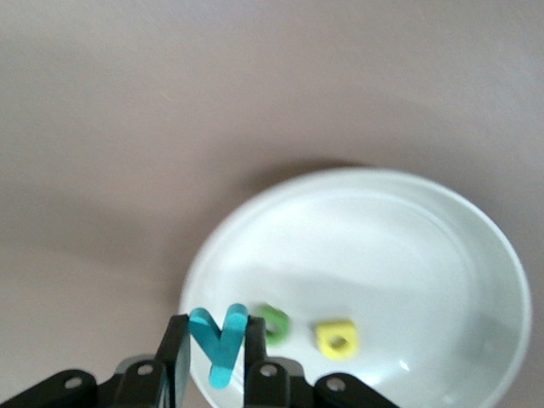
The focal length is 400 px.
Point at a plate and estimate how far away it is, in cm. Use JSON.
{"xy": [378, 249], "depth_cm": 23.4}
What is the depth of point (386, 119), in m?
0.217
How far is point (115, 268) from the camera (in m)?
0.253
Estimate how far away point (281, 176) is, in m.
0.229
